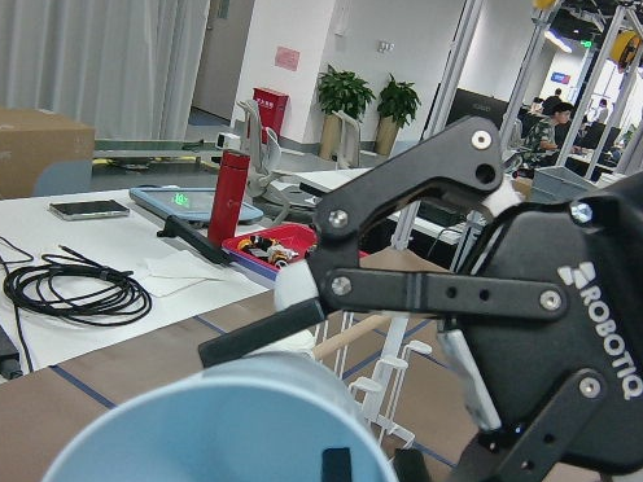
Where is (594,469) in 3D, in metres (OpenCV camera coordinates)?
(0.078, 0.065, 0.167)

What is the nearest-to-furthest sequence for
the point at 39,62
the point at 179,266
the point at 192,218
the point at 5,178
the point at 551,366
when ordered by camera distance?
the point at 551,366, the point at 179,266, the point at 192,218, the point at 5,178, the point at 39,62

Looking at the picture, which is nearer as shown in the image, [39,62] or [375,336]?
[375,336]

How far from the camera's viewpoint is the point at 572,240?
0.568 ft

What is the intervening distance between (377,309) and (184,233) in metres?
1.246

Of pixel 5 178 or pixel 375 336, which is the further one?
pixel 5 178

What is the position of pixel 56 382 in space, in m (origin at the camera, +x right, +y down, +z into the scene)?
(-0.302, 0.162, 0.686)

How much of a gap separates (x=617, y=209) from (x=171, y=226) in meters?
1.296

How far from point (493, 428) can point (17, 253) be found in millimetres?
1141

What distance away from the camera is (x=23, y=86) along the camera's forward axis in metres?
3.749

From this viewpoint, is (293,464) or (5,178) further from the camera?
(5,178)

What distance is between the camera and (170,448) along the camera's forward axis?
183mm

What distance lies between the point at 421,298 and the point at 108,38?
4.399 meters

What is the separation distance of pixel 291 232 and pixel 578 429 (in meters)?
1.402

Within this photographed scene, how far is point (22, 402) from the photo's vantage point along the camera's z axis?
0.643 metres

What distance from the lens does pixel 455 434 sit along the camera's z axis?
78.9 cm

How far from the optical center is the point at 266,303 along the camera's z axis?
1.018 meters

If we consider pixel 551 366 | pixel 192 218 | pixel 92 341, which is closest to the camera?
pixel 551 366

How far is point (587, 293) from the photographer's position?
0.558 feet

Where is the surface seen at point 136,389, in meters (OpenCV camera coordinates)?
(-0.219, 0.176, 0.710)

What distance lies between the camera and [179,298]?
112.6 centimetres

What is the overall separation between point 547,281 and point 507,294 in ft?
0.043

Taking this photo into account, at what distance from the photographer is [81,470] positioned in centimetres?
15.4
